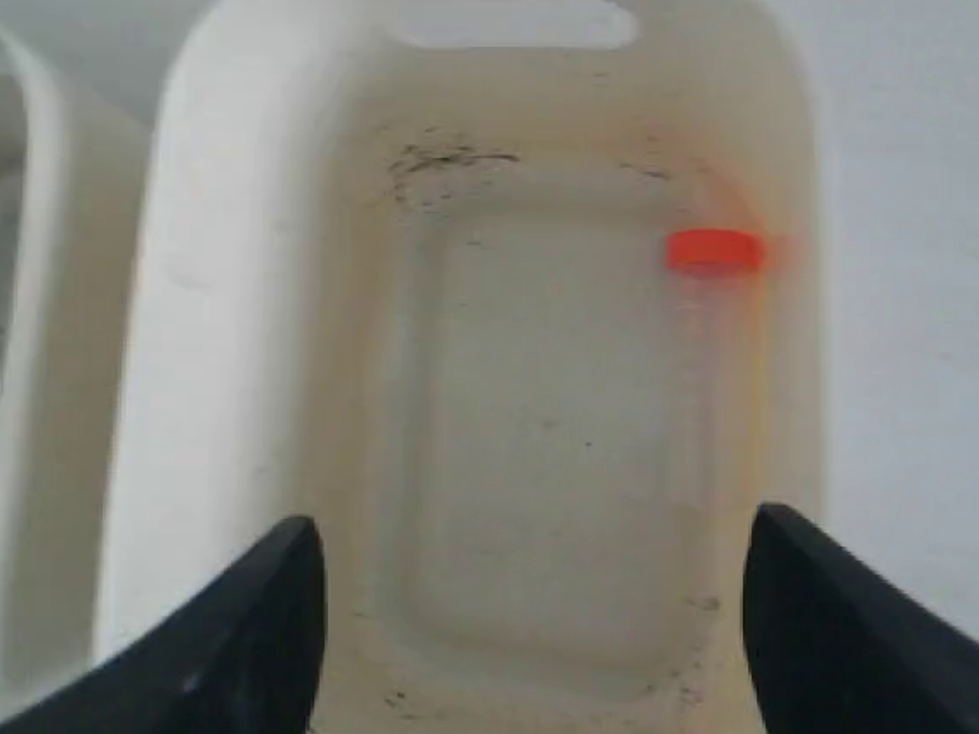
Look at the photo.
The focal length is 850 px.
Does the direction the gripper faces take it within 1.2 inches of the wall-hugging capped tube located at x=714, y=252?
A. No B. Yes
A
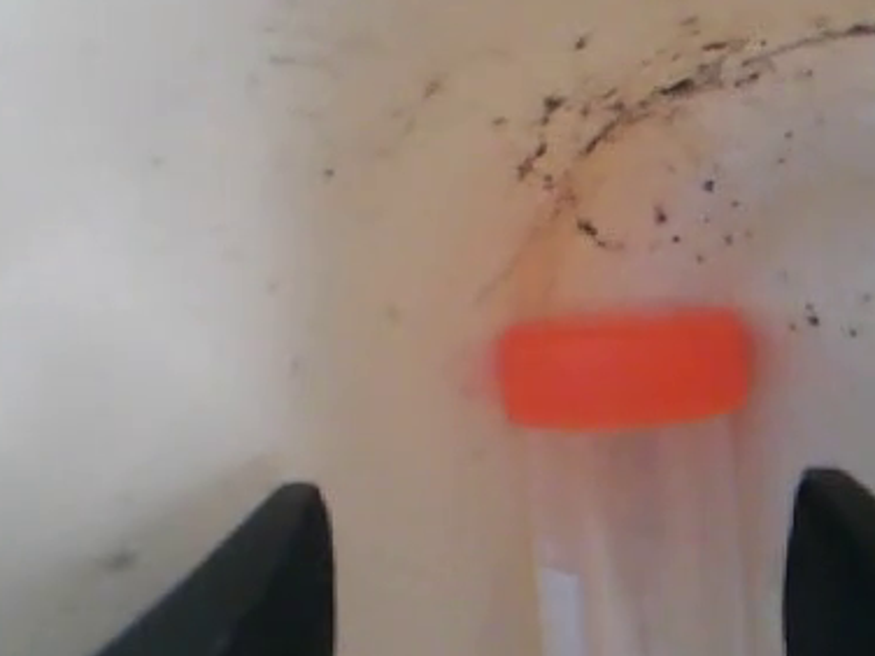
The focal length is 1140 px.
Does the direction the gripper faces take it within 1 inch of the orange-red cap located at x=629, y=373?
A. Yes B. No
A
